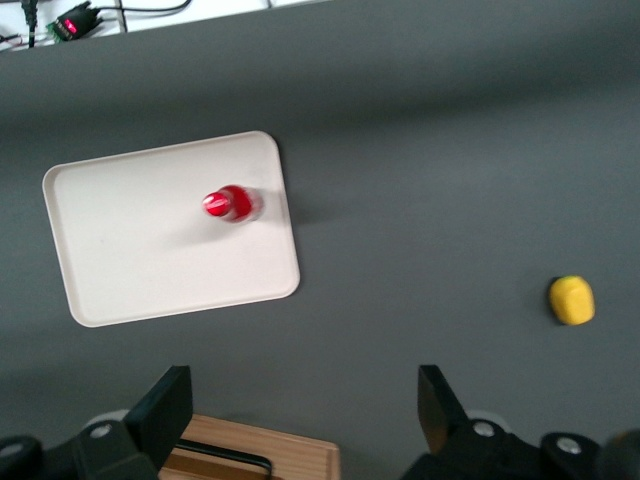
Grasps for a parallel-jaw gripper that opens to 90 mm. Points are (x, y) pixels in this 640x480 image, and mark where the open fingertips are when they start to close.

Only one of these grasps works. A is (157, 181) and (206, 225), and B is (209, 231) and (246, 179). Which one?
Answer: B

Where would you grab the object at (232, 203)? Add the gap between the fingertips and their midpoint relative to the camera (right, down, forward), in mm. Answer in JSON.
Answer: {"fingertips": [[230, 179], [231, 227]], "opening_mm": 59, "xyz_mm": [-116, -46, 479]}

